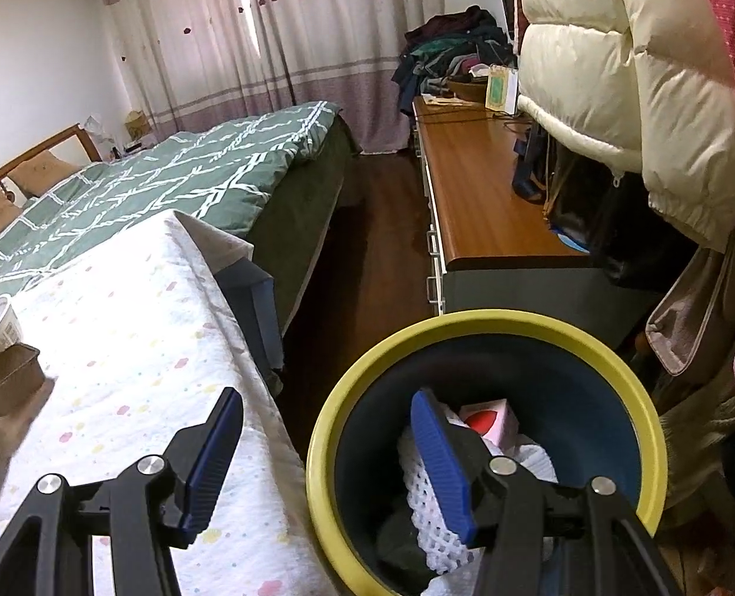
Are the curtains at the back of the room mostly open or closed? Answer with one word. Closed
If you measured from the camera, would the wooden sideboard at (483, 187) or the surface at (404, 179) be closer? The wooden sideboard at (483, 187)
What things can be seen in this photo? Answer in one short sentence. There is a bed, curtains, a wooden-topped cabinet, a pile of clothes, a cream padded jacket, a spotted cloth and a round bin with a yellow rim.
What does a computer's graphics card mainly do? It renders images for display
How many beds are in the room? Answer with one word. One
